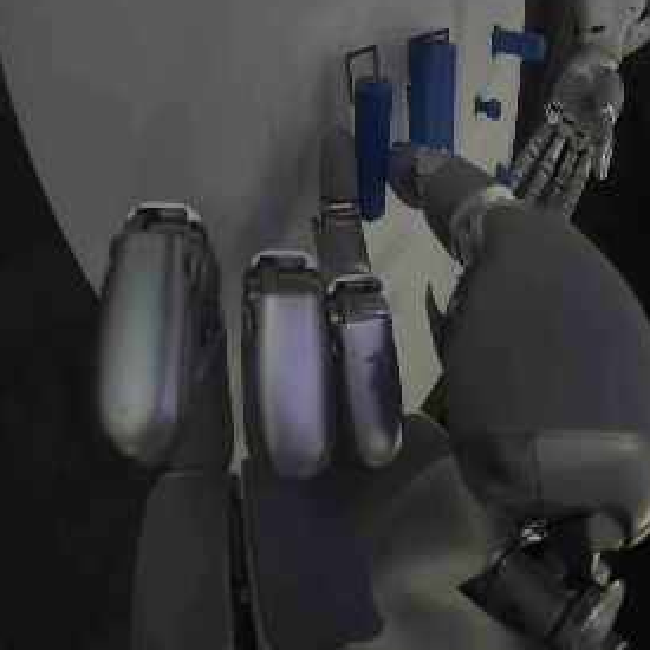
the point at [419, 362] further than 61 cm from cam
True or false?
False
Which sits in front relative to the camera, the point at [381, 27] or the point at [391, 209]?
The point at [381, 27]
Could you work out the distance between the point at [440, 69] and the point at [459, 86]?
7.4 cm
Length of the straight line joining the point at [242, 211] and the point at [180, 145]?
3.4 cm
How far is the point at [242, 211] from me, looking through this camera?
12.7 cm
